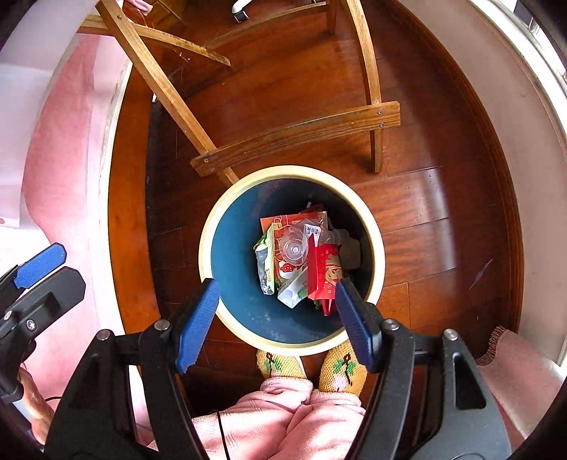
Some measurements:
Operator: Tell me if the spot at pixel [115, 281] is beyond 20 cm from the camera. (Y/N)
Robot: Y
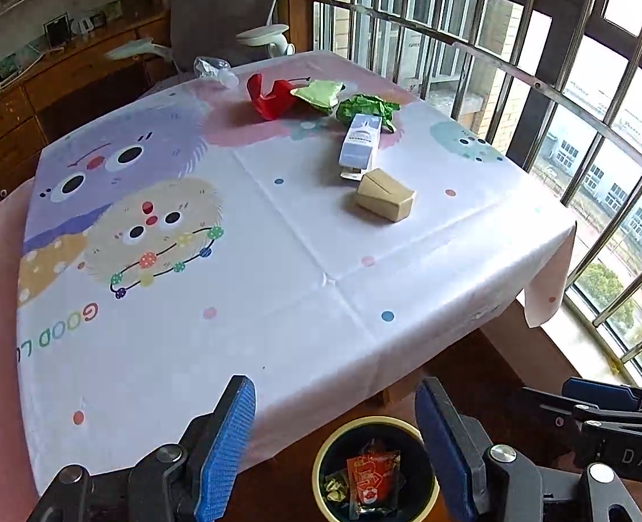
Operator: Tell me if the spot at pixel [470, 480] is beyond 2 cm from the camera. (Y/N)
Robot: Y
